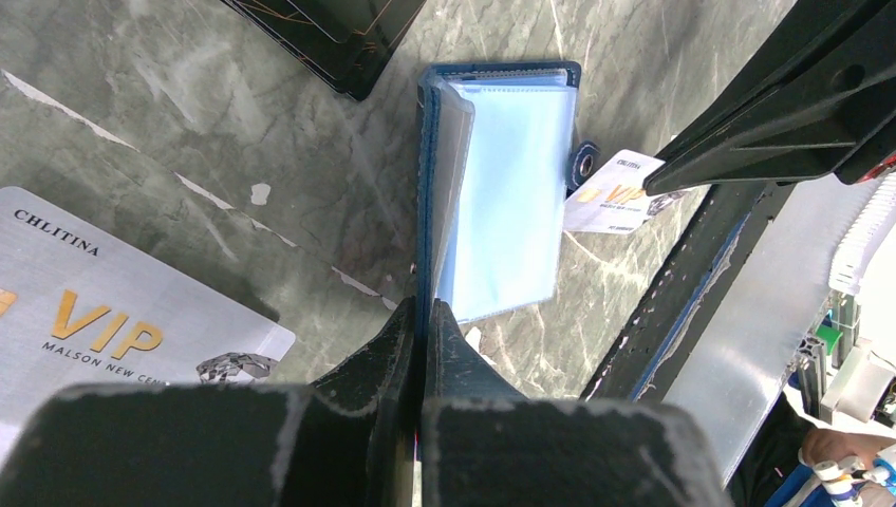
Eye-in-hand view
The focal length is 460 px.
to reach the card holder at x=499, y=106 do the jaws go right? -> yes
how far do I still have to push forward to be even with the card holder at x=499, y=106
Roughly is fine. -> 0.08 m
